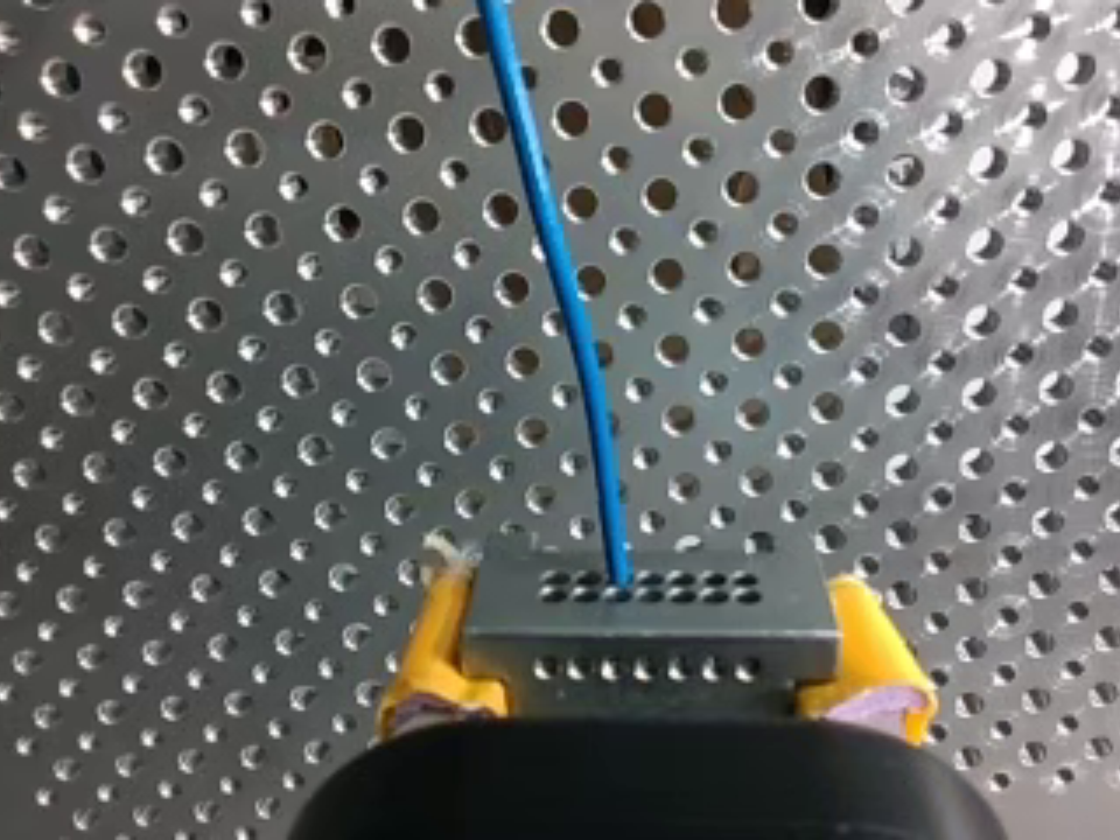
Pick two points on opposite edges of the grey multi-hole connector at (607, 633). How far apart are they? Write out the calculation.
Real span ≈ 4.4 cm
Edge pixels: (467, 629), (838, 641)
Span in pixels = √((838 − 467)² + (641 − 629)²) = 371 px
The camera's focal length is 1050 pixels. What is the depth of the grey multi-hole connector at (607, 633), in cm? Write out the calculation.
Depth = focal length × real span / span in pixels = 1050 × 4.4 / 371 = 12.5 cm
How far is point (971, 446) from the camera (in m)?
0.29
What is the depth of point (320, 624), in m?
0.31
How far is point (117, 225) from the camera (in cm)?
26.6
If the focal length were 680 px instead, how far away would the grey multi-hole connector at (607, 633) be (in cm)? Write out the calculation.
Depth = focal length × real span / span in pixels = 680 × 4.4 / 371 = 8.1 cm
